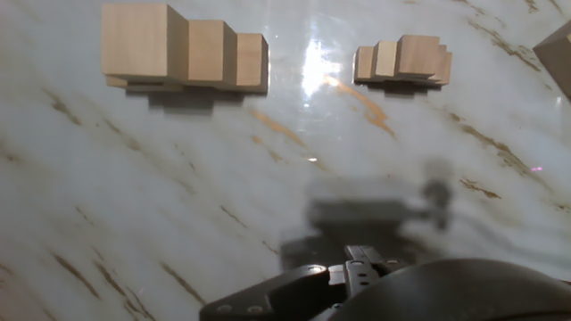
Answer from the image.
farther from camera: the point at (227, 189) or the point at (230, 80)?
The point at (227, 189).
depth from camera for the point at (127, 218)
(Unit: inches) No need to be exact.
~18 inches.
Find the distance between the point at (10, 19) and the camera. (Unit: inches) No need to be exact.
~17 inches.
Depth estimate for the point at (59, 173), please. (Unit: inches) No need to be exact.
~18 inches.
